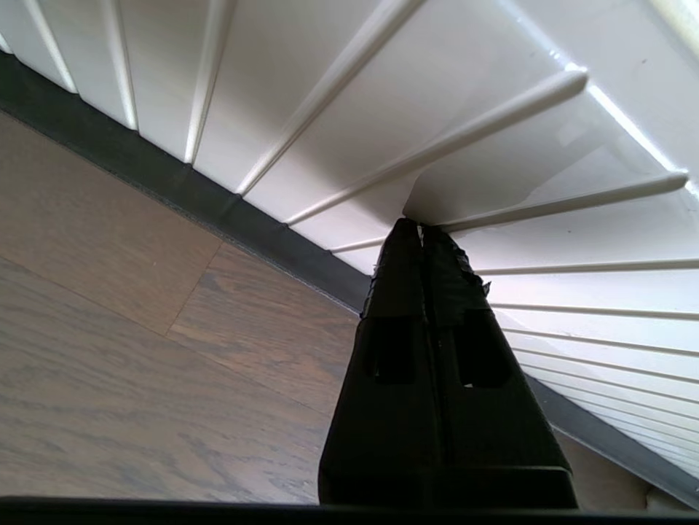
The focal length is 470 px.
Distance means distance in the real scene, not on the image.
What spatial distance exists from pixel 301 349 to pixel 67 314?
20.7cm

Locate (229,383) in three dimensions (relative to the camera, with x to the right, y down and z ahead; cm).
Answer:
(-11.3, 11.5, 45.1)

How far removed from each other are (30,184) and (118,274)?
99 mm

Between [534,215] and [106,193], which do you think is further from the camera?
[106,193]

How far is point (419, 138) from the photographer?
3.89 inches

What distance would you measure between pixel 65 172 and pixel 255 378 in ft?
0.806

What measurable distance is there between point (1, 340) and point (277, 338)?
22.3 centimetres

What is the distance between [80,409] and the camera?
15.98 inches

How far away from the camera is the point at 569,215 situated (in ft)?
0.312

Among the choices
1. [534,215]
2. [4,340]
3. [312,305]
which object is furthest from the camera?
[312,305]

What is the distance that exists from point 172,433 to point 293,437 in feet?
0.371

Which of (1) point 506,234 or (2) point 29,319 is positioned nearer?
(1) point 506,234

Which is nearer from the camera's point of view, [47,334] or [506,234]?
[506,234]

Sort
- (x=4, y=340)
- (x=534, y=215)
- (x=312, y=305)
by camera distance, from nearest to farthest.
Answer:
1. (x=534, y=215)
2. (x=4, y=340)
3. (x=312, y=305)

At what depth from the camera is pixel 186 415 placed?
0.436 m

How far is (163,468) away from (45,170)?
0.277 metres

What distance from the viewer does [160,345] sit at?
43.0 cm

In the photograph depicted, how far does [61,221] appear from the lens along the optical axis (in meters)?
0.407

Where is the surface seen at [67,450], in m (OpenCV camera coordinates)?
(-0.235, 0.157, 0.401)

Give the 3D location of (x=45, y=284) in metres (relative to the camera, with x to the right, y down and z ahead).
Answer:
(-0.251, 0.018, 0.400)

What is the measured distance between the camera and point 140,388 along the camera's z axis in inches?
16.65

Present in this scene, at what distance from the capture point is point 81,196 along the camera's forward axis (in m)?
0.413

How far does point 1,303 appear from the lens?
0.389m
